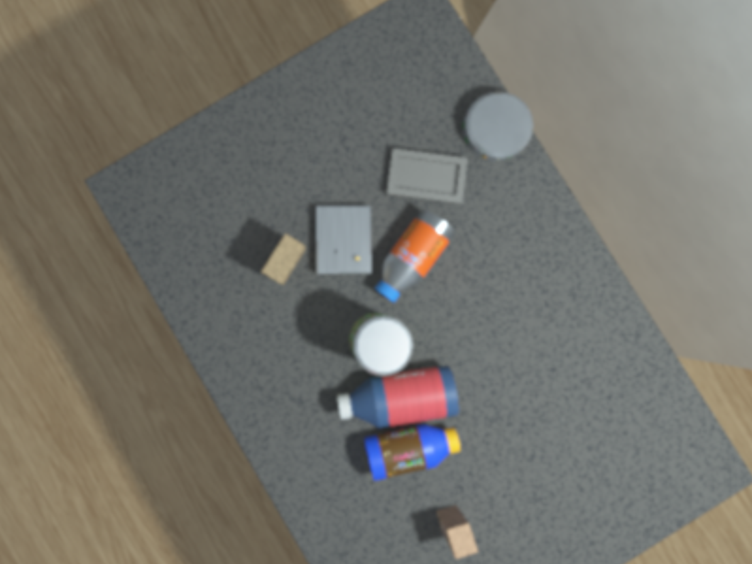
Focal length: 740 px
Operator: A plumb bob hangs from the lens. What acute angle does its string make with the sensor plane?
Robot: 85 degrees.
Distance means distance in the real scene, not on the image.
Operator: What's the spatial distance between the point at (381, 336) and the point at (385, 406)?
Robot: 4.2 in.
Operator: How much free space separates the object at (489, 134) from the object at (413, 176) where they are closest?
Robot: 0.5 in.
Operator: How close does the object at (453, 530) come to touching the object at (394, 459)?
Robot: 2.4 in.
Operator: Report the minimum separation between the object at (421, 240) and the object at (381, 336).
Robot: 0.7 in.
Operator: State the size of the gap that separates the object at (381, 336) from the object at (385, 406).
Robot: 0.4 in.
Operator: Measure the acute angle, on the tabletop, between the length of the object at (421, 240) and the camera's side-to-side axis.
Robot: 54 degrees.
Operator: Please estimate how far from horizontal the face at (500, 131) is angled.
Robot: 0 degrees.
